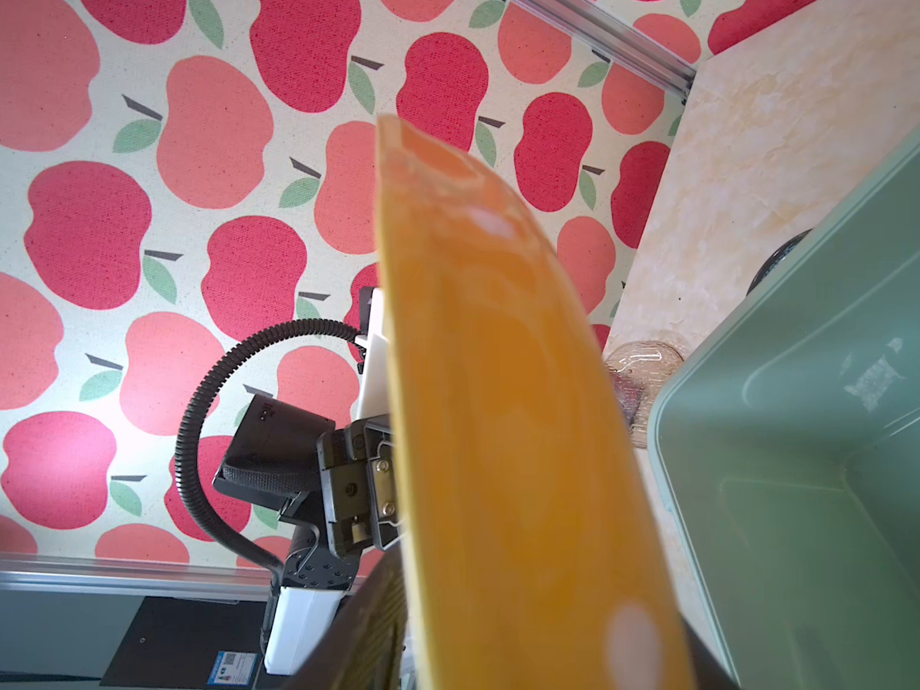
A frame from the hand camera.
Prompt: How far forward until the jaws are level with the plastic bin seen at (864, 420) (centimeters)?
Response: Roughly 20.6 cm.

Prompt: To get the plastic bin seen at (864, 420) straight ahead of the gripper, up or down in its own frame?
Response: Down.

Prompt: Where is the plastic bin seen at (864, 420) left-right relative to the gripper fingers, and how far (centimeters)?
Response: Right: 30.5 cm.

